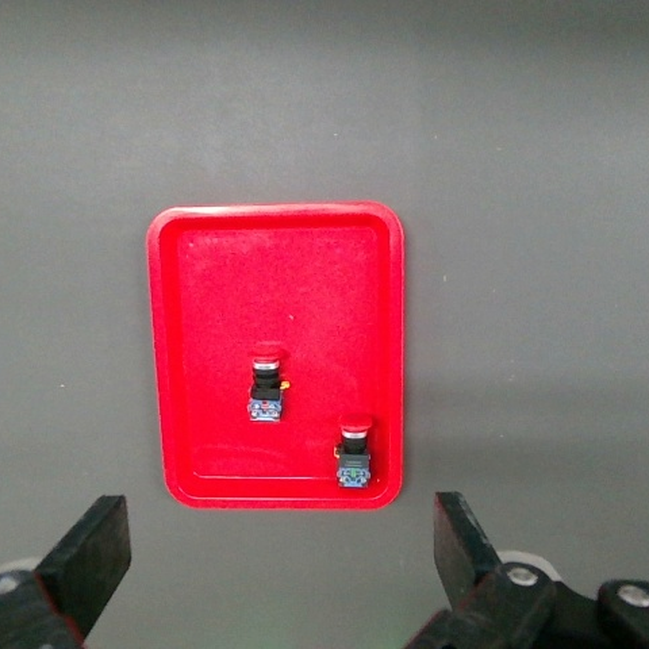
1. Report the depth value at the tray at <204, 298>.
Approx. 57.7 cm
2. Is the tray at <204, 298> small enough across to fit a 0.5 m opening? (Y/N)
Y
